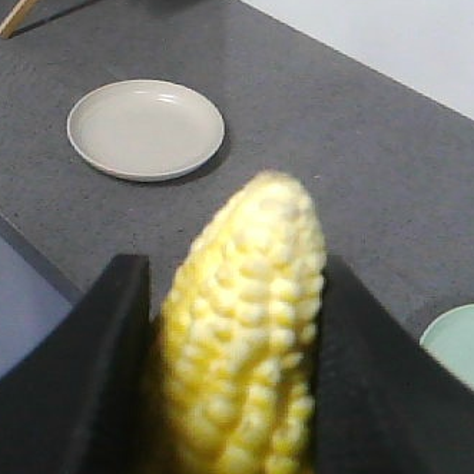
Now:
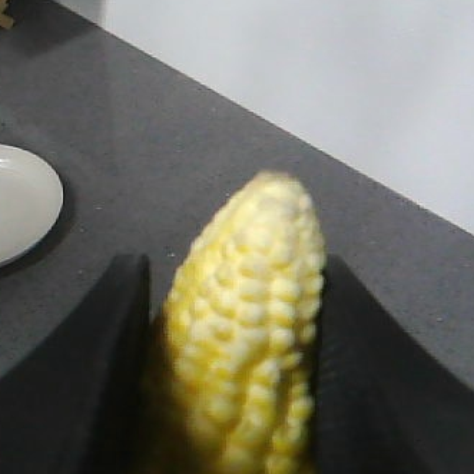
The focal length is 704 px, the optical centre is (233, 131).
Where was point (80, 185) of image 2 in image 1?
[232, 119]
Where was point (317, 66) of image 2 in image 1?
[439, 23]
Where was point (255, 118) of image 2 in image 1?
[375, 71]
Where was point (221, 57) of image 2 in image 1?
[344, 17]
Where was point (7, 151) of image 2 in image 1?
[173, 88]
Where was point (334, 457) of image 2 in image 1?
on the gripper
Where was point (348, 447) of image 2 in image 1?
on the gripper
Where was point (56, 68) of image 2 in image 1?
[193, 24]
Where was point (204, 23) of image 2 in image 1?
out of view
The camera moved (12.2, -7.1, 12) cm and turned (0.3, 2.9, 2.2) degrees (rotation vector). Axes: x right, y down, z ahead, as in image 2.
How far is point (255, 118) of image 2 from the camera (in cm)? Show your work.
Match in image 1: (375, 71)
Lens distortion: small
Corrected for the turn = (375, 71) rotated by (-0.3, -2.9, -2.2) degrees = (336, 71)
Disparity in x = 336 - 255 = 81 px
Pixels from centre = 336 - 233 = 103 px
Depth = (focal length × move right - pixels from centre × move ahead) / disparity = (704 × 12.2 - 103 × 12) / 81 = (8588.8 - 1236) / 81 = 7352.8 / 81 = 90.8 cm
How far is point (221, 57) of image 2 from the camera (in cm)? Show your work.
Match in image 1: (344, 17)
Lens distortion: small
Corrected for the turn = (344, 17) rotated by (-0.3, -2.9, -2.2) degrees = (303, 18)
Disparity in x = 303 - 221 = 82 px
Pixels from centre = 303 - 233 = 70 px
Depth = (focal length × move right - pixels from centre × move ahead) / disparity = (704 × 12.2 - 70 × 12) / 82 = (8588.8 - 840) / 82 = 7748.8 / 82 = 94.5 cm
